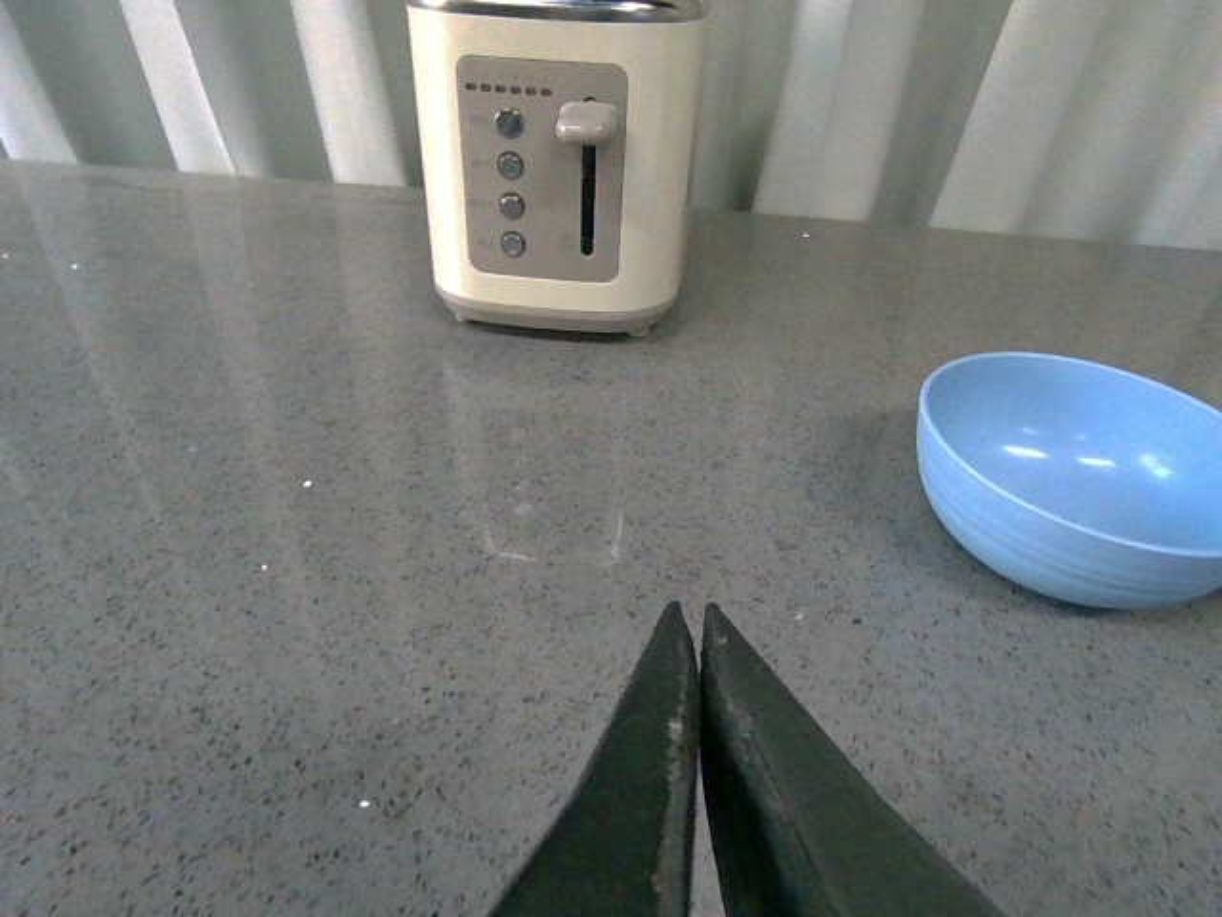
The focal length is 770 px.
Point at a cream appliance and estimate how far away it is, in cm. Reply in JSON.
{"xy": [554, 104], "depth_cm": 36.9}
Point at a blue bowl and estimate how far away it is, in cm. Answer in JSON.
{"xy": [1072, 469], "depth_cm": 33.7}
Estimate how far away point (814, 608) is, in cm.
28.6
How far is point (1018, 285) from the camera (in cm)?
57.0
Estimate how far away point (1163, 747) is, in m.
0.241
